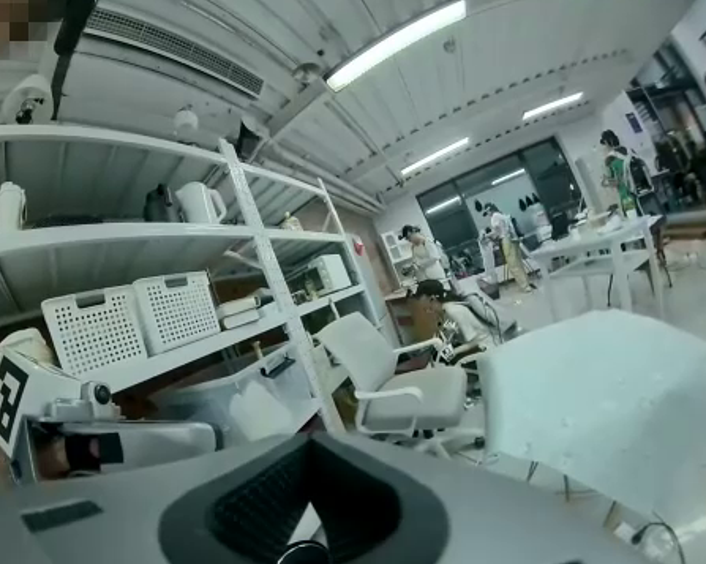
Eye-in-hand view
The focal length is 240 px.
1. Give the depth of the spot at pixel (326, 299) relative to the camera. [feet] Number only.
4.5
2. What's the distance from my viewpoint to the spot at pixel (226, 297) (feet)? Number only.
4.9
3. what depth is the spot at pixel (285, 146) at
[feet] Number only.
8.6
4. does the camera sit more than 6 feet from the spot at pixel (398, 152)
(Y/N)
Y
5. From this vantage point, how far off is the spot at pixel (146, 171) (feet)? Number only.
2.6
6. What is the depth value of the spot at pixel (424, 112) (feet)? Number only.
10.0
